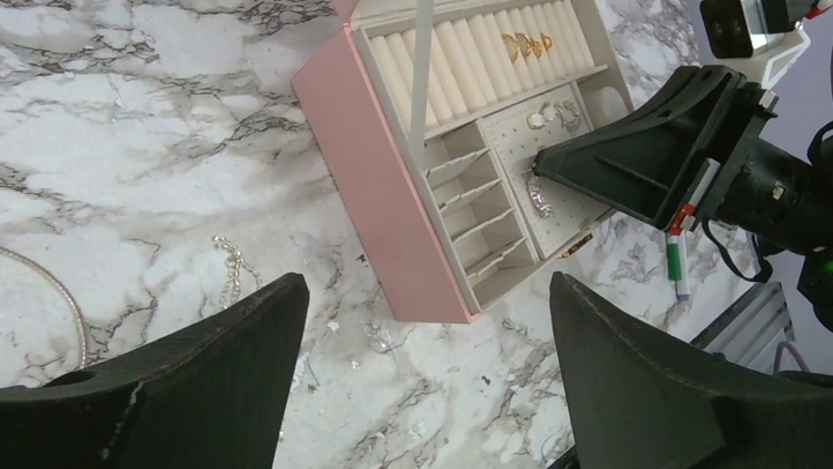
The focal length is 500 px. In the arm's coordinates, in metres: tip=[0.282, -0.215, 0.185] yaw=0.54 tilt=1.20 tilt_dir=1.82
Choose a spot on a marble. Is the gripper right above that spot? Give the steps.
Marble: at (139, 38)
Spot straight below the gripper: (252, 310)
Offset right in the picture ≈ -0.074 m
Offset up in the picture ≈ 0.140 m
Picture right, in the arm's axes = (cos(yaw), sin(yaw)) = (cos(0.54), sin(0.54)) = (0.858, 0.514)
Picture up, in the arm's axes = (-sin(yaw), cos(yaw)) = (-0.514, 0.858)
Move = offset right · picture right + offset up · picture up = -0.074 · (0.858, 0.514) + 0.140 · (-0.514, 0.858) = (-0.135, 0.082) m
New position = tip + move = (0.282, -0.215) + (-0.135, 0.082) = (0.147, -0.133) m
Length of the move = √((-0.135)² + 0.082²) = 0.158 m
Lined up (within 0.02 m)? 0.158 ≥ 0.02, so no
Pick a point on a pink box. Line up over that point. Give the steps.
Pink box: at (434, 292)
Spot straight below the gripper: (252, 310)
Offset right in the picture ≈ 0.084 m
Offset up in the picture ≈ 0.010 m
Picture right, in the arm's axes = (cos(yaw), sin(yaw)) = (cos(0.54), sin(0.54)) = (0.858, 0.514)
Picture up, in the arm's axes = (-sin(yaw), cos(yaw)) = (-0.514, 0.858)
Move = offset right · picture right + offset up · picture up = 0.084 · (0.858, 0.514) + 0.010 · (-0.514, 0.858) = (0.067, 0.052) m
New position = tip + move = (0.282, -0.215) + (0.067, 0.052) = (0.349, -0.163) m
Length of the move = √(0.067² + 0.052²) = 0.085 m
Lined up already (within 0.02 m)? 0.085 ≥ 0.02, so no
